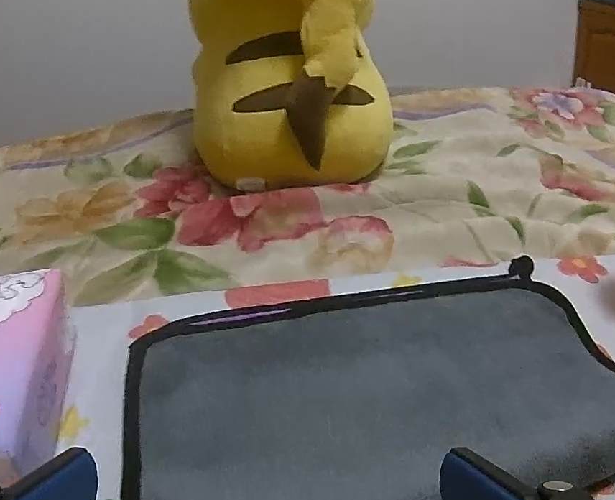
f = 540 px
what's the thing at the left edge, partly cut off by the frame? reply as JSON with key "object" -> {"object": "pink and purple box"}
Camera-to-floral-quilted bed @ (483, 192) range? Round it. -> That's 0.59 metres.
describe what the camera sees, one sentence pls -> A yellow plush toy with brown stripes sits facing away on a floral bedspread, with a dark grey black-edged fabric item and a pink and purple box in front of it.
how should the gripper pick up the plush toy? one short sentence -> Grip its soft body gently around the middle and avoid pulling on the tail.
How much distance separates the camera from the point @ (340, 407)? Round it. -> Around 0.27 metres.
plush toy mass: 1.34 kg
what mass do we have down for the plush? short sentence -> The plush toy's mass is listed as 1.34 kg.
